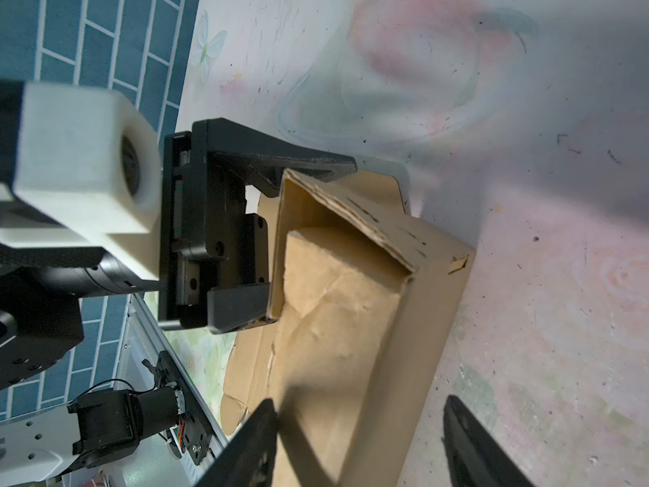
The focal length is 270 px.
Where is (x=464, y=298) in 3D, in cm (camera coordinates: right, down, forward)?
(11.0, 4.0, 20.1)

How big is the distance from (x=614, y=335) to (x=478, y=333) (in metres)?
0.08

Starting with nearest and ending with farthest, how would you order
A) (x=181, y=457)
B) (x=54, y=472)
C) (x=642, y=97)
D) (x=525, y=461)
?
(x=642, y=97) → (x=525, y=461) → (x=54, y=472) → (x=181, y=457)

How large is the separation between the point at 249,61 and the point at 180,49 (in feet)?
0.89

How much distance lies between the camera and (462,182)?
0.21m

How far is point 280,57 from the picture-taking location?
369 millimetres

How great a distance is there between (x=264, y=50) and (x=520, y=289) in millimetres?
410

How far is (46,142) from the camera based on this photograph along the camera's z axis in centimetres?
7.7

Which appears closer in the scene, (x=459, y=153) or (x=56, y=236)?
(x=56, y=236)

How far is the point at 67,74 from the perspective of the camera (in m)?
0.51

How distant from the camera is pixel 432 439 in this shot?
0.693ft

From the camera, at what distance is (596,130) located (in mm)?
155

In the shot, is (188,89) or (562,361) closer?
(562,361)

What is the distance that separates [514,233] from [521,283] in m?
0.03

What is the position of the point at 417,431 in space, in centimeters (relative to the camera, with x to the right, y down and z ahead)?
(7.9, 15.0, 21.9)

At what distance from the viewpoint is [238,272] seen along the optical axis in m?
0.18

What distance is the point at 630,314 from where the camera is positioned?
13.9 cm
